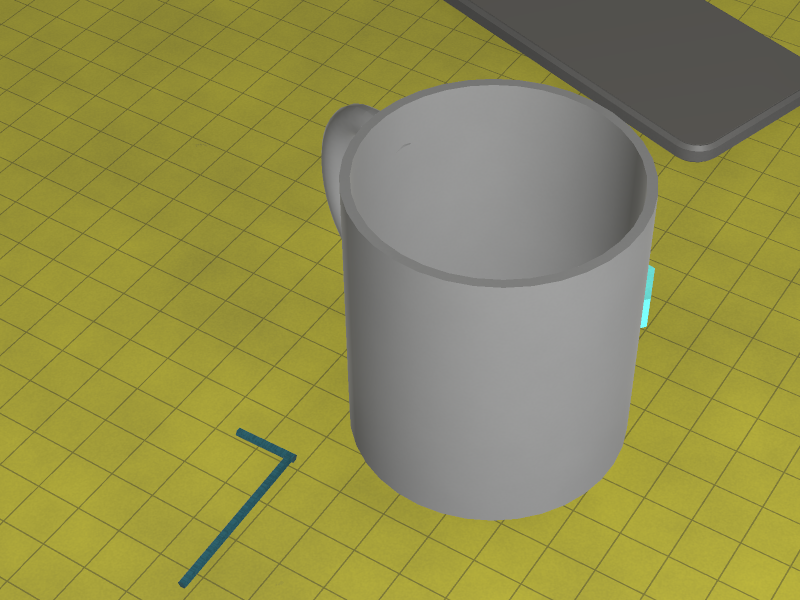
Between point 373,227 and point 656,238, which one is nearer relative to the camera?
point 373,227

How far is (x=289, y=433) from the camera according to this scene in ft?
1.737

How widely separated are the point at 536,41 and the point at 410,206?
16.9 centimetres

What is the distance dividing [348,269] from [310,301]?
0.101 meters

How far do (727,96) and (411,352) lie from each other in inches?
9.10

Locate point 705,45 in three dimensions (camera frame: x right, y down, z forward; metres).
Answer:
(0.121, -0.101, 0.659)

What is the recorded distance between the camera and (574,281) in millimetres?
439

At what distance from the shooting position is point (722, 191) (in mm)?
610

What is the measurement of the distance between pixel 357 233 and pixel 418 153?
0.062 m

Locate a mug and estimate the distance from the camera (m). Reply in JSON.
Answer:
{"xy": [490, 352], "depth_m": 0.452}

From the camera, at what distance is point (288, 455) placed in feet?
1.704

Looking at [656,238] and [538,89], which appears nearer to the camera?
[538,89]

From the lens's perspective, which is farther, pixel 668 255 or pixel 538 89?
pixel 668 255

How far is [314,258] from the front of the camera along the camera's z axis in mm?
586

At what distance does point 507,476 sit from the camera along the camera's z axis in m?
0.490

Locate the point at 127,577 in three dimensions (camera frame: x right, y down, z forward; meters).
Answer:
(-0.080, 0.082, 0.490)

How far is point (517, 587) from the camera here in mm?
487

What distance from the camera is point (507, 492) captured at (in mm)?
495
